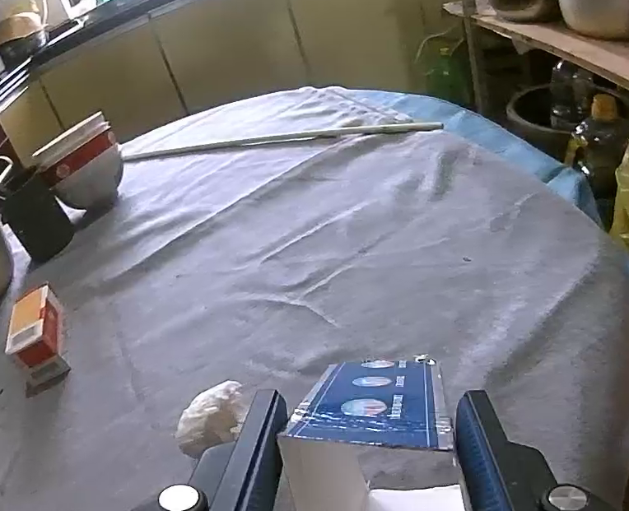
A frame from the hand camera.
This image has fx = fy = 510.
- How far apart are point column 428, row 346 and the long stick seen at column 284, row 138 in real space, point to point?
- I get 39.0 centimeters.
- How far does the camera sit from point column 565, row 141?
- Estimated at 87.7 centimeters.
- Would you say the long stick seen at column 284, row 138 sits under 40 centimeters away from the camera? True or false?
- False
